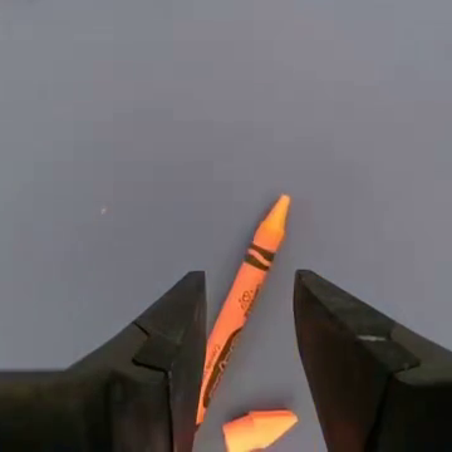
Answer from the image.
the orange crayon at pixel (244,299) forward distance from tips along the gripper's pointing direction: 1.9 cm
